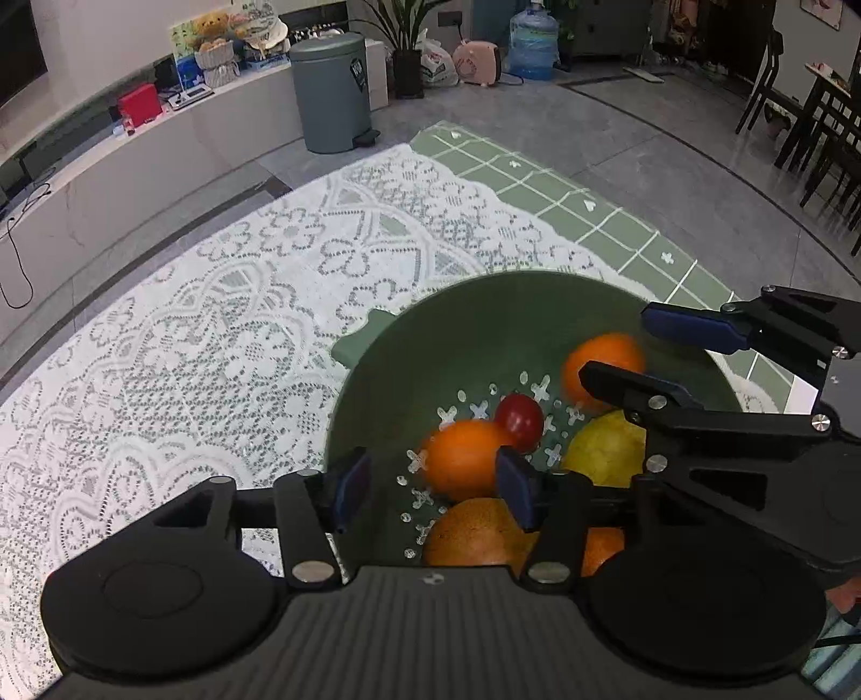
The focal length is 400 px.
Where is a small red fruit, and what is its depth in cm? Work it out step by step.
Position in the image: (520, 420)
Edge pixels: (505, 397), (538, 443)
Size in the image = √((538 - 505)² + (443 - 397)²) = 57 px
Actual size ≈ 3.2 cm
Depth = focal length × actual size / size in the image = 400 × 3.2 / 57 = 22.5 cm
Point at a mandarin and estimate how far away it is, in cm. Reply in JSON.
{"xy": [466, 458], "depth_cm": 19.0}
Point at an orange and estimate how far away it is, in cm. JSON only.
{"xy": [474, 533], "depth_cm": 15.4}
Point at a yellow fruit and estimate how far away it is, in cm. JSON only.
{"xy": [608, 447], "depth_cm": 17.3}
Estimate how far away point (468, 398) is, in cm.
24.6
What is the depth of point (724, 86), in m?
2.64
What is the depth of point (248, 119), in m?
1.10
